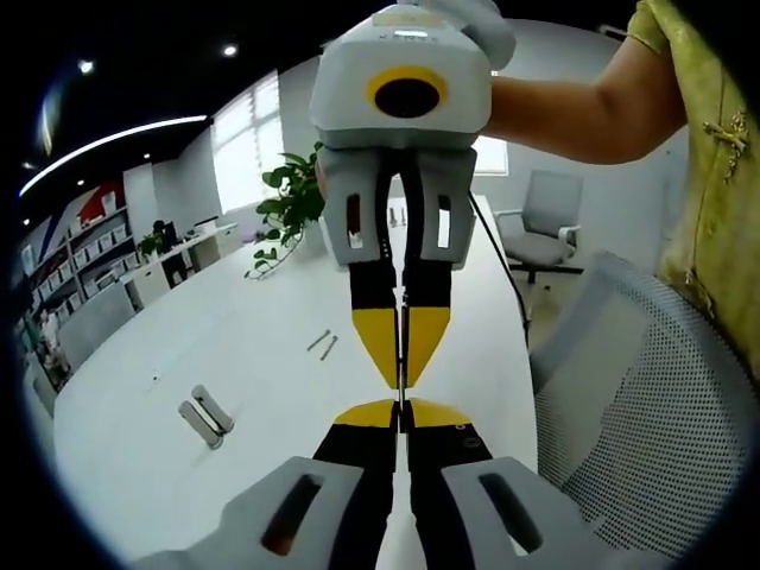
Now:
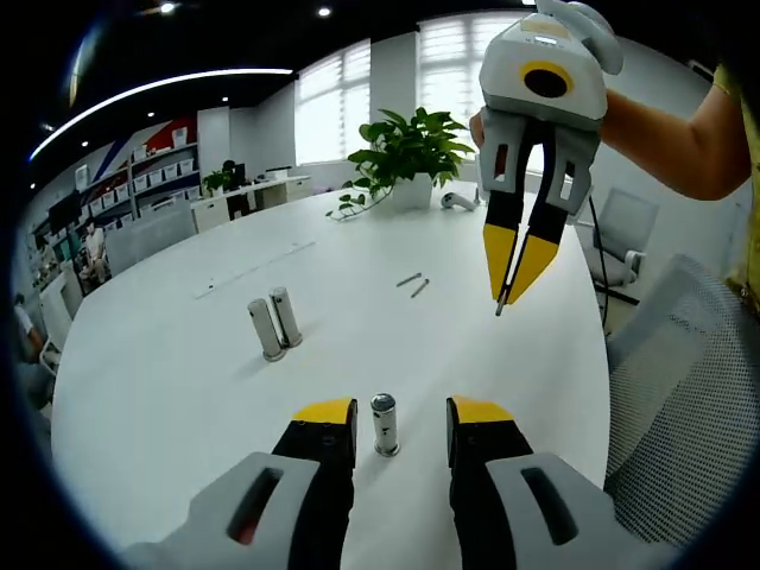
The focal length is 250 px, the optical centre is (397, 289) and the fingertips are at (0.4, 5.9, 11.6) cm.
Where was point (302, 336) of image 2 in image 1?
[233, 421]
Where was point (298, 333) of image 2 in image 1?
[229, 419]
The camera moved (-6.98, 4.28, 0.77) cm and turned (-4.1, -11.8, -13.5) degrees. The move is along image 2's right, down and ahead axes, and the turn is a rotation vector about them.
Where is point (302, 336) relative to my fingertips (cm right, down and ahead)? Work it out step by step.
In image 1: (233, 421)
Lens distortion: too large to triangulate
Estimated depth ≈ 26.3 cm
Right of the camera ≈ -10.7 cm
Down from the camera ≈ 5.3 cm
From the fingertips = (right, down, depth) - fingertips = (-10.7, 5.3, 26.3) - (0.4, 5.9, 11.6) = (-11.1, -0.6, 14.7) cm
Would the fingertips close on that exact spot? no
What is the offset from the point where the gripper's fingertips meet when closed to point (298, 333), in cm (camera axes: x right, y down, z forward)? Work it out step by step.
In image 1: (229, 419)
Lens distortion: too large to triangulate
Estimated depth ≈ 25.5 cm
Right of the camera ≈ -10.8 cm
Down from the camera ≈ 4.8 cm
From the fingertips = (right, down, depth) - fingertips = (-10.8, 4.8, 25.5) - (0.4, 5.9, 11.6) = (-11.2, -1.1, 13.9) cm
Would the fingertips close on that exact spot? no
